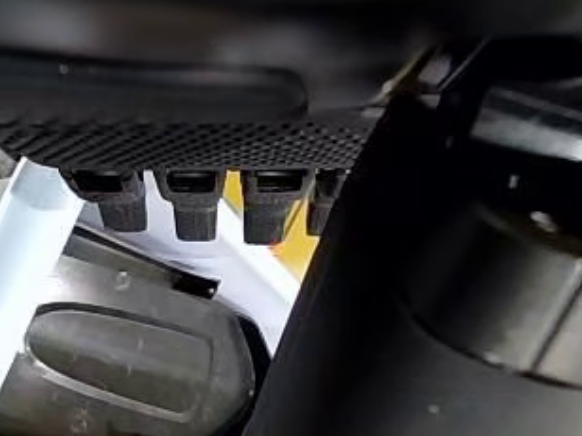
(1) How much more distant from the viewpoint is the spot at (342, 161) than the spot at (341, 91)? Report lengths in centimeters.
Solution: 3.7 cm.
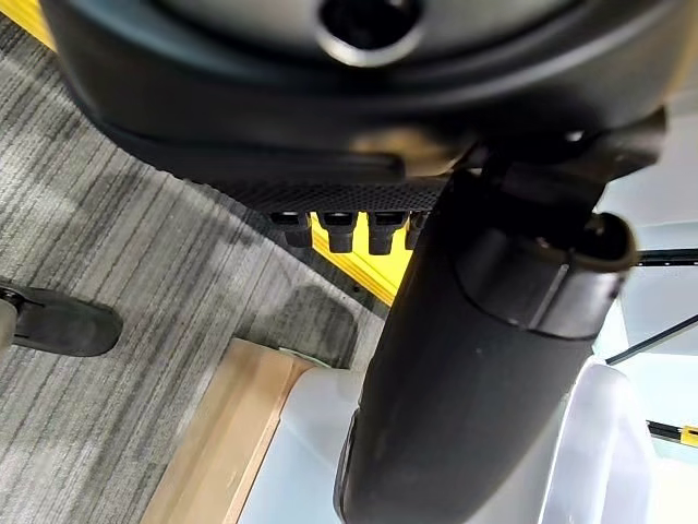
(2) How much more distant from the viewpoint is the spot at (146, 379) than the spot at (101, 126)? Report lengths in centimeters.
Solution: 40.4 cm.
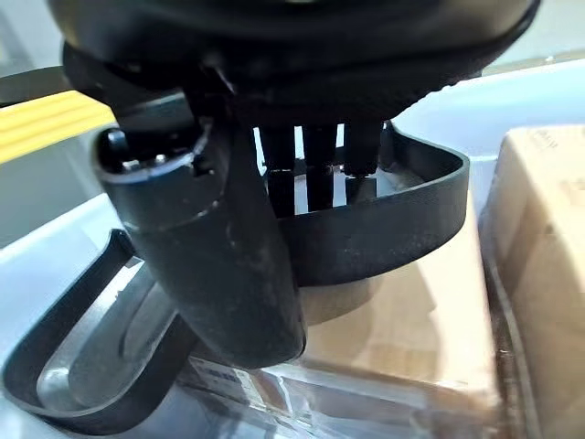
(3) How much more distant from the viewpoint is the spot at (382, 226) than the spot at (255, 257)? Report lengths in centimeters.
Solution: 2.1 cm.
